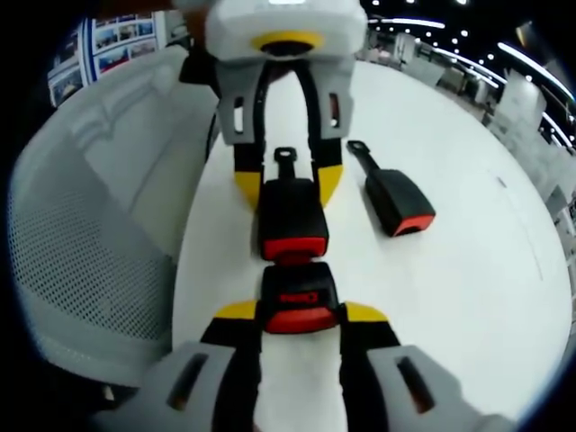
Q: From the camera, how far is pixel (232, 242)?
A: Maybe 159mm.
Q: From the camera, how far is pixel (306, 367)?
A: Maybe 102mm.
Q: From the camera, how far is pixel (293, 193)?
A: Maybe 154mm.
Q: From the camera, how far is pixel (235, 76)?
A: Maybe 91mm.
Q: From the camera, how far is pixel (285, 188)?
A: Maybe 159mm.
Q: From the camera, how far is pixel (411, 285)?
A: Maybe 134mm.
